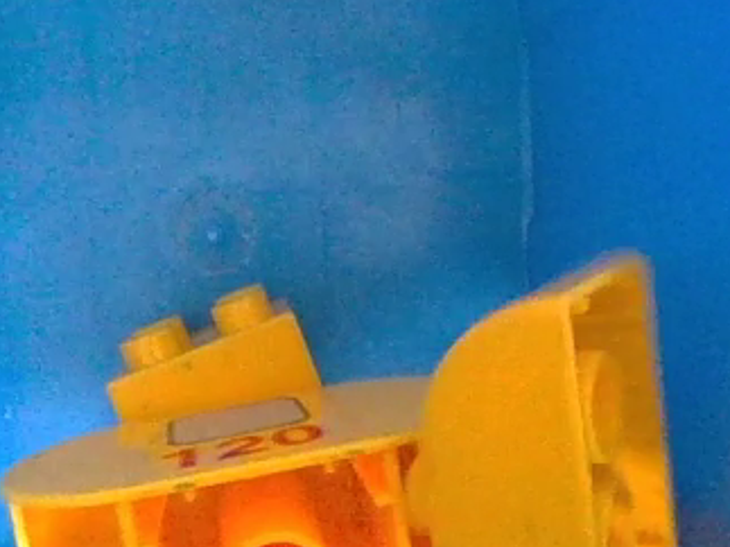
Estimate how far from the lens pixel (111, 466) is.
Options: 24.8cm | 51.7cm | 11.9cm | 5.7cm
11.9cm
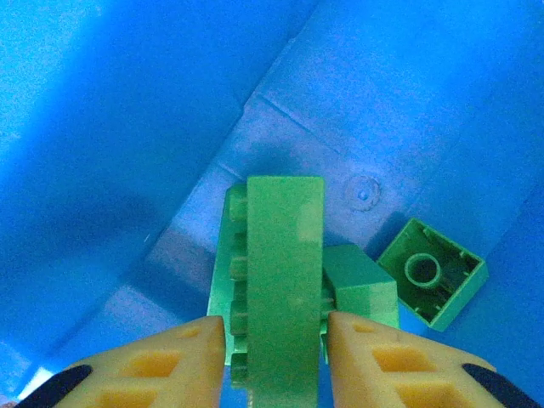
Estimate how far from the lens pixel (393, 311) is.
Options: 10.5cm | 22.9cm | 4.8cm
10.5cm
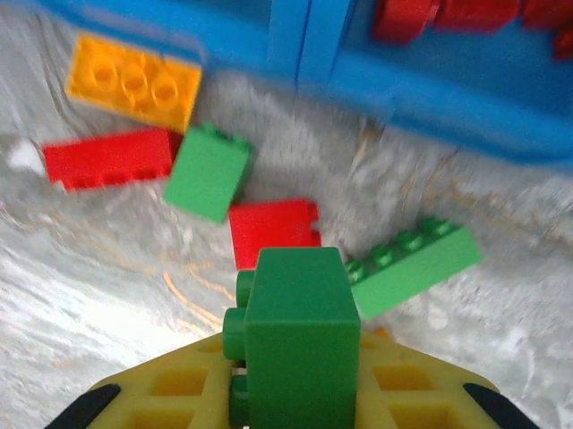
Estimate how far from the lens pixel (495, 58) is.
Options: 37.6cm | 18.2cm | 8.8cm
18.2cm
